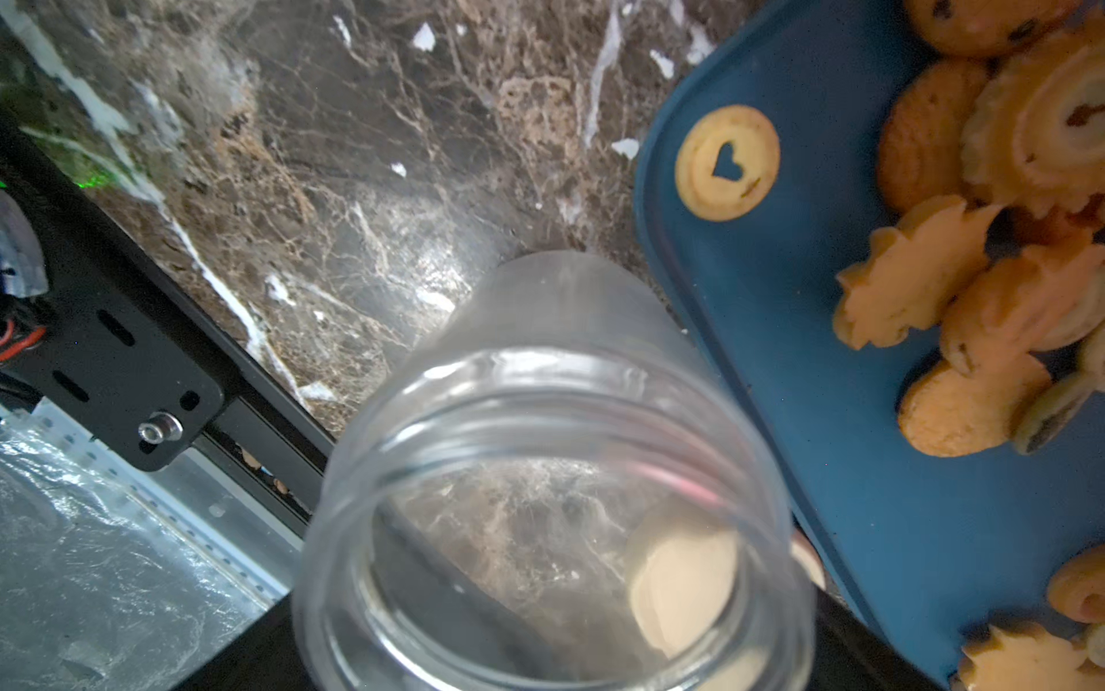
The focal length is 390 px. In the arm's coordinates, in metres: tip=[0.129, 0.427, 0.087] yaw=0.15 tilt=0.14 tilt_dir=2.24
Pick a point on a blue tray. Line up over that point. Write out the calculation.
Blue tray: pixel (941, 538)
Where the gripper would land: (561, 429)
Offset right in the picture ≈ 0.161 m
Offset up in the picture ≈ -0.040 m
Picture right, in the arm's axes = (cos(yaw), sin(yaw)) = (cos(0.15), sin(0.15)) = (0.989, 0.149)
Picture up, in the arm's axes = (-sin(yaw), cos(yaw)) = (-0.149, 0.989)
Move = offset right · picture right + offset up · picture up = 0.161 · (0.989, 0.149) + (-0.040) · (-0.149, 0.989) = (0.165, -0.016) m
New position = tip + move = (0.129, 0.427) + (0.165, -0.016) = (0.294, 0.411) m
Distance to move = √(0.165² + (-0.016)²) = 0.166 m
Lined up already (within 0.02 m)? 0.166 ≥ 0.02, so no
